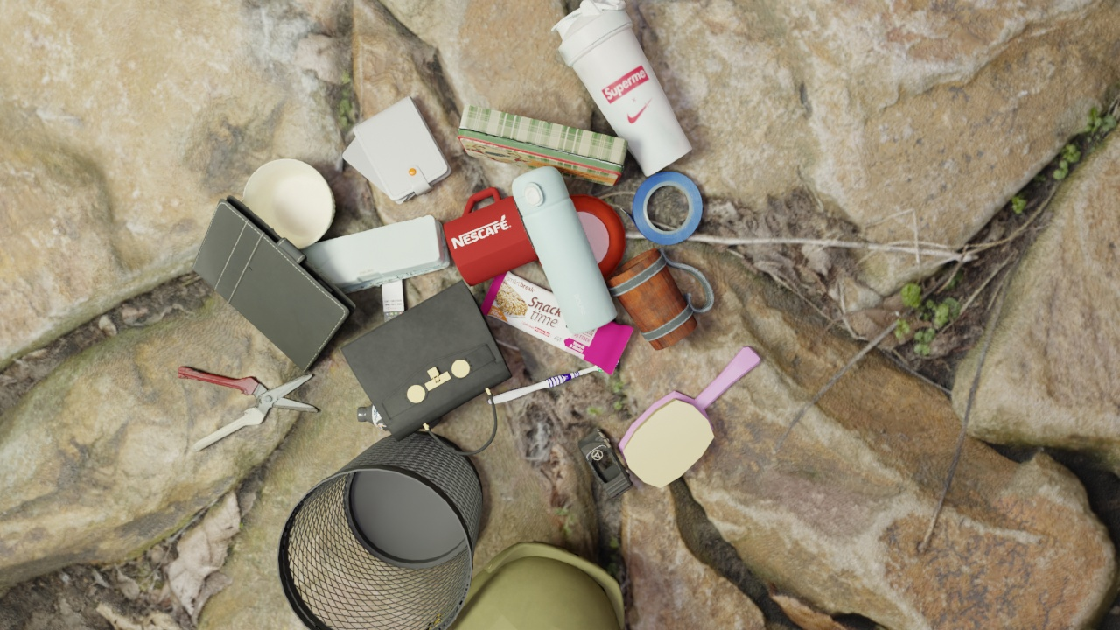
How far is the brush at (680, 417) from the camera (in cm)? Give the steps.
Opposite edges: (631, 480), (758, 354)
True span parallel to the image plane ≈ 23.7 cm
Span in the image = sqrt((758 - 631)^2 + (480 - 354)^2) = 179 px
Focal length ≈ 800 px
Distance from the camera = focal length * true span / span in the image = 800 * 23.7 / 179 = 105.9 cm
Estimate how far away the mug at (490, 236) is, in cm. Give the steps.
Opposite edges: (472, 195), (505, 272)
True span parallel to the image plane ≈ 10.9 cm
Span in the image = sqrt((505 - 472)^2 + (272 - 195)^2) = 84 px
Distance from the camera = focal length * true span / span in the image = 800 * 10.9 / 84 = 103.8 cm
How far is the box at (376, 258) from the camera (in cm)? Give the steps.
Opposite edges: (309, 265), (443, 233)
True span parallel to the image plane ≈ 18.1 cm
Span in the image = sqrt((443 - 309)^2 + (265 - 233)^2) = 138 px
Distance from the camera = focal length * true span / span in the image = 800 * 18.1 / 138 = 104.9 cm
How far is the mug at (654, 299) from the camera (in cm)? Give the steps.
Opposite edges: (635, 256), (691, 332)
True span parallel to the image plane ≈ 12.3 cm
Span in the image = sqrt((691 - 635)^2 + (332 - 256)^2) = 94 px
Distance from the camera = focal length * true span / span in the image = 800 * 12.3 / 94 = 104.7 cm
